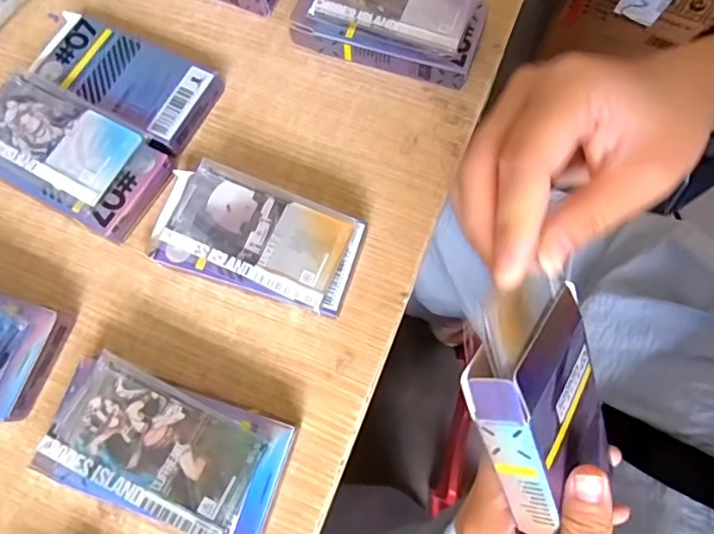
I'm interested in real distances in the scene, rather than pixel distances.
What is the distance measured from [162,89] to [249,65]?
63mm

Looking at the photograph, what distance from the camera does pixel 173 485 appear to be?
0.862 ft

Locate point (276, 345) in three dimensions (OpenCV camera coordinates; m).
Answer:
(-0.047, 0.045, 0.313)

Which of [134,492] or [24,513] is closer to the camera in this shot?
[134,492]

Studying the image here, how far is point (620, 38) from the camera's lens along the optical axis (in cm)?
99.8

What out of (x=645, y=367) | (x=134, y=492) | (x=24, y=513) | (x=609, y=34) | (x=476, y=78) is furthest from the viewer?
(x=609, y=34)

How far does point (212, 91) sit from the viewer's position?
350mm

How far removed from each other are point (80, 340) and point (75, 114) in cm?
13.8

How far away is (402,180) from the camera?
0.34m

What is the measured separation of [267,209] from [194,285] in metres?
0.07

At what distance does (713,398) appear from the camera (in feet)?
1.18

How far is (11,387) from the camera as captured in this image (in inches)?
11.55

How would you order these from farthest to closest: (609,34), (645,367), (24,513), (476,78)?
(609,34)
(645,367)
(476,78)
(24,513)

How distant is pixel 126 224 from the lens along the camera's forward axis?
320mm

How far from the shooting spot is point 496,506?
21.9 centimetres

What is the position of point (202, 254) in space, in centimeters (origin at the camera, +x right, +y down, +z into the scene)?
(-8.7, -0.7, 29.8)

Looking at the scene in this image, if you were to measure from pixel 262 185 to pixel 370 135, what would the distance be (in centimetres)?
8.9

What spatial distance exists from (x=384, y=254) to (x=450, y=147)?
0.285 ft

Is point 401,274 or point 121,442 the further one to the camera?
point 401,274

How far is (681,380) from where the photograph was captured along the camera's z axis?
38.0cm

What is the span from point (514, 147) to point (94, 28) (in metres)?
0.33

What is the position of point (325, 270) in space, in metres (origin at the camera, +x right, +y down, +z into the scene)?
(-0.017, 0.001, 0.290)

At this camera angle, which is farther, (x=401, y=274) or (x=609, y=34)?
(x=609, y=34)
